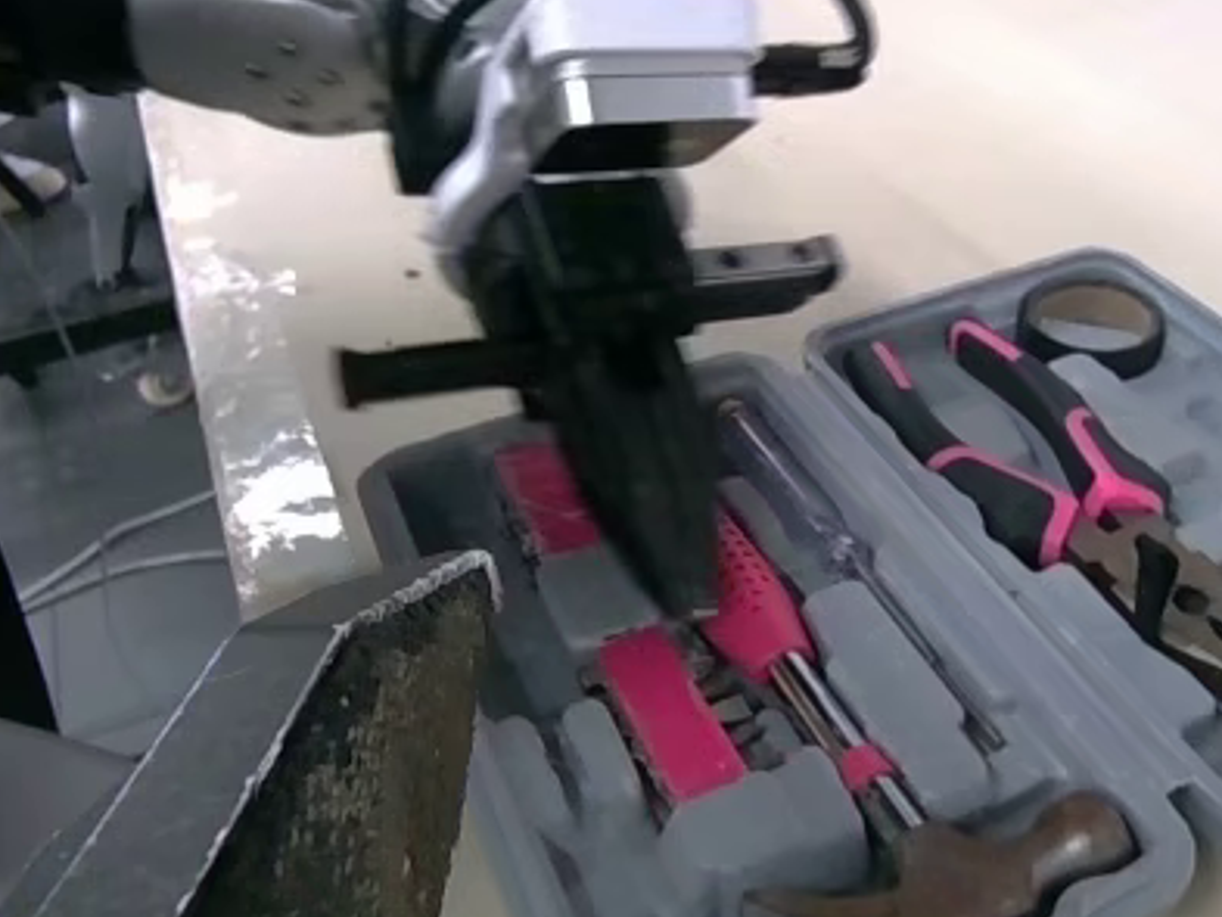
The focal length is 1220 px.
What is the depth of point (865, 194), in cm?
47.5
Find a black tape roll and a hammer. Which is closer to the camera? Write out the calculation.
Black tape roll: at (1102, 327), depth ≈ 36.8 cm
Hammer: at (934, 884), depth ≈ 21.9 cm
Compare the depths: 21.9 < 36.8
Answer: hammer
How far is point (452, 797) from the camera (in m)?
0.092
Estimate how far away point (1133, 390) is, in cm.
35.1
